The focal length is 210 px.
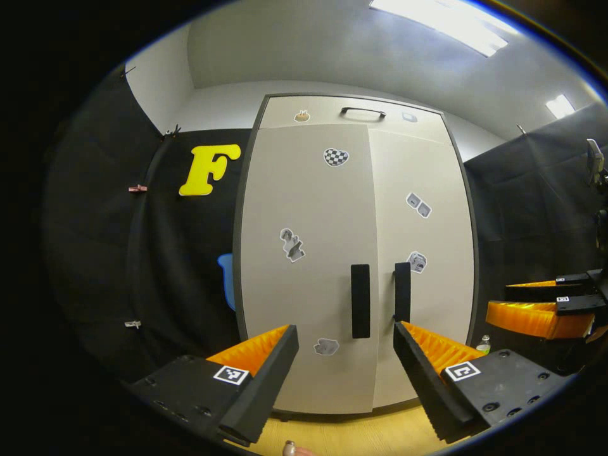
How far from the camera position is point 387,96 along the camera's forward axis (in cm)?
149.3

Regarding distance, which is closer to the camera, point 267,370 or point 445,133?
point 267,370

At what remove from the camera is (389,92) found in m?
1.487

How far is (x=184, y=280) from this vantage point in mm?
766

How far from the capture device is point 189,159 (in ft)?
2.921

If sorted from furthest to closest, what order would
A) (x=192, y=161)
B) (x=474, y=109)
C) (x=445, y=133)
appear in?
1. (x=474, y=109)
2. (x=192, y=161)
3. (x=445, y=133)

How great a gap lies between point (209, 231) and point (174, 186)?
0.343 m

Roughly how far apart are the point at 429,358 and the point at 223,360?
0.115 meters

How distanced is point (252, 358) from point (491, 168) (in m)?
1.597

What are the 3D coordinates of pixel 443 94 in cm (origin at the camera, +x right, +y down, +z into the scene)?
(133.4, -163.3, 127.7)

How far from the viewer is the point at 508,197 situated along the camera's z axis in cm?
76.7

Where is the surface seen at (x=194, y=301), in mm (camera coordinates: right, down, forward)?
(-505, 355, 753)

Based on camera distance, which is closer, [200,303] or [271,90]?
[200,303]

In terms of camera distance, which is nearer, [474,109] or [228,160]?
[228,160]

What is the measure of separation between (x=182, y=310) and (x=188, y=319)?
53mm

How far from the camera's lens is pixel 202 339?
28.19 inches

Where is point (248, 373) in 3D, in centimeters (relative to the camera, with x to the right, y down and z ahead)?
(-3.1, 7.8, 7.1)

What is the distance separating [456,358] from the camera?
2.46 inches

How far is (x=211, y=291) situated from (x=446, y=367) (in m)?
0.890

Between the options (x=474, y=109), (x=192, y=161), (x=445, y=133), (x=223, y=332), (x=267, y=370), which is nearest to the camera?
(x=267, y=370)

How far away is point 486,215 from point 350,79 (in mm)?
1815

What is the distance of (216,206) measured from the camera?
2.801ft

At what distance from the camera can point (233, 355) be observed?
94 millimetres
